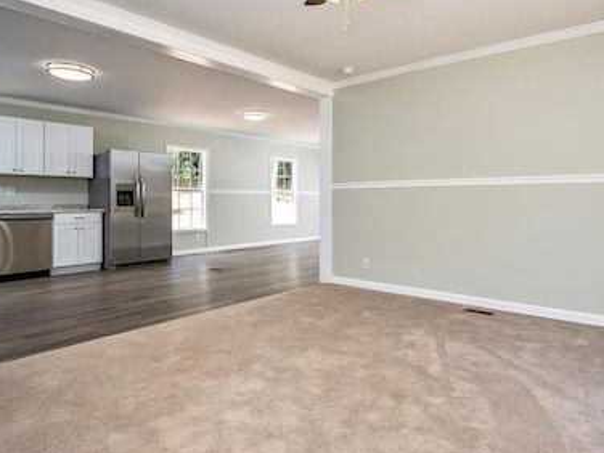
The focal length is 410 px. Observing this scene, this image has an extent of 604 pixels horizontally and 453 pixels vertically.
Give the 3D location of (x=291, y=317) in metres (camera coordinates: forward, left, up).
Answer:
(3.73, 0.06, -0.79)

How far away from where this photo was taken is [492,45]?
3508 mm

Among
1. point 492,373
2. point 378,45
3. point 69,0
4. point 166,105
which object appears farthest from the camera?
point 166,105

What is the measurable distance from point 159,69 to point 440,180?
132 inches

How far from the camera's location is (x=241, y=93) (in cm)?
569

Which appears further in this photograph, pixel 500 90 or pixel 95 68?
pixel 95 68

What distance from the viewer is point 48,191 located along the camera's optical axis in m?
6.95

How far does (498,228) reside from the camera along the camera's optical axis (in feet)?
12.0

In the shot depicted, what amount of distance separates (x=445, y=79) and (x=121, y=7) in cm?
292

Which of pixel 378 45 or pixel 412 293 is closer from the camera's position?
pixel 378 45

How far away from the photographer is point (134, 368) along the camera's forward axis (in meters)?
2.75

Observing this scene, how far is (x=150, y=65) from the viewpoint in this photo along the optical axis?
181 inches

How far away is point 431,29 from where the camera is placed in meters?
3.24

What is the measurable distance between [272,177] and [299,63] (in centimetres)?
549

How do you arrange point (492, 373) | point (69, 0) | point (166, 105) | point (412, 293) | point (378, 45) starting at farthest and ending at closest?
point (166, 105), point (412, 293), point (378, 45), point (69, 0), point (492, 373)

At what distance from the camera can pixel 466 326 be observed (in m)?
3.21

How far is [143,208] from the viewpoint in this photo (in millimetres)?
7198

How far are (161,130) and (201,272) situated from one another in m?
3.11

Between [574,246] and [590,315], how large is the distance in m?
0.57

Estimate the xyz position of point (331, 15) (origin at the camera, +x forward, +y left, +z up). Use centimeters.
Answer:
(308, -24, 165)

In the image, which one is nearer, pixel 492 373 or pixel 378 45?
pixel 492 373

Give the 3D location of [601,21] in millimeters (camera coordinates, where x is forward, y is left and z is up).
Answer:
(2885, -2417, 1654)

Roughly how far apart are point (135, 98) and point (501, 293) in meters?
5.50
